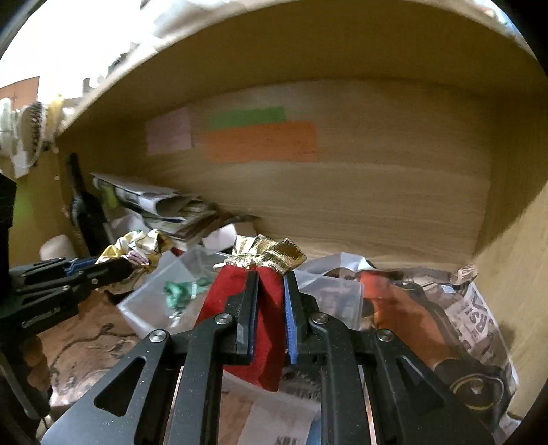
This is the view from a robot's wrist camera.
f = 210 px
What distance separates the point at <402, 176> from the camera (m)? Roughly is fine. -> 0.27 m
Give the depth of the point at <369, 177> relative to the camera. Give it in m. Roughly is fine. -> 0.29 m
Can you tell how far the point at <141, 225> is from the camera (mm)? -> 320 mm
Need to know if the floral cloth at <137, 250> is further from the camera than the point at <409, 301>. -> No
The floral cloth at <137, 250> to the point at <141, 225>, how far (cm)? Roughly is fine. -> 19 cm
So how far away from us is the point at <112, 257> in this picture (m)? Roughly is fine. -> 0.15 m
